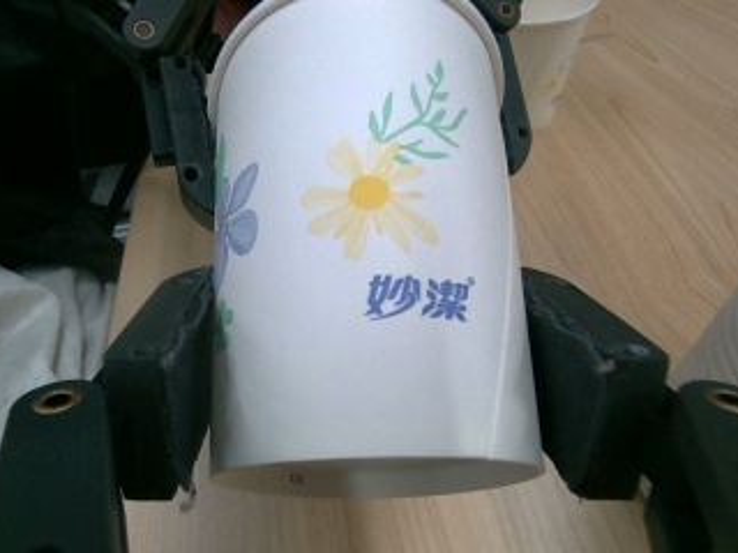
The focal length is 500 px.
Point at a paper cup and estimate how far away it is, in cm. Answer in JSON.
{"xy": [367, 247], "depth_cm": 7.4}
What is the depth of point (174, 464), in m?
0.070
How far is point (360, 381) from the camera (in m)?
0.069
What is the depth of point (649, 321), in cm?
23.9
